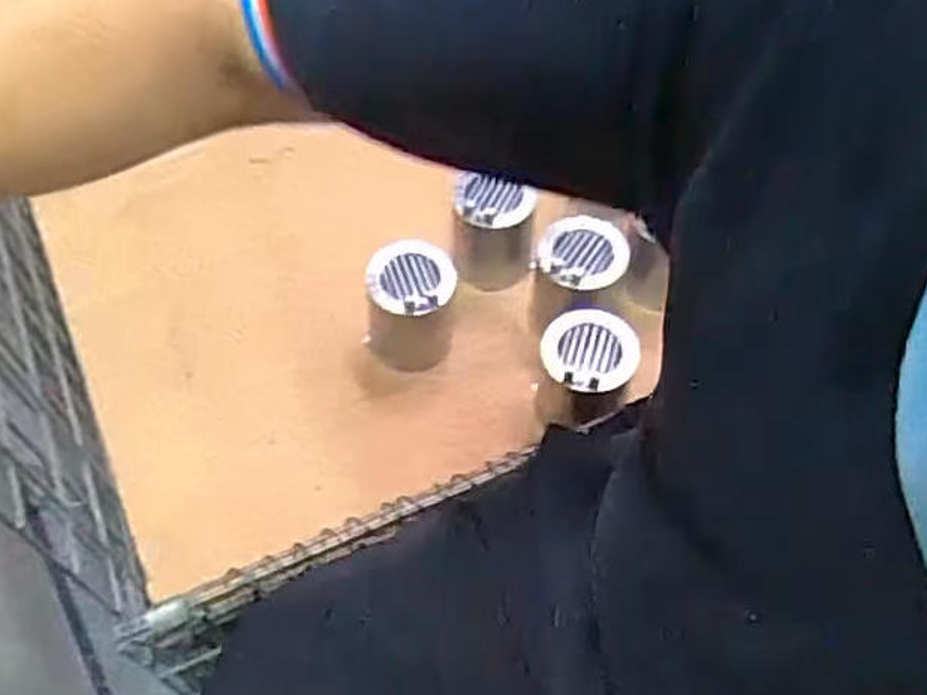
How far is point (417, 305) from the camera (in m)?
0.880
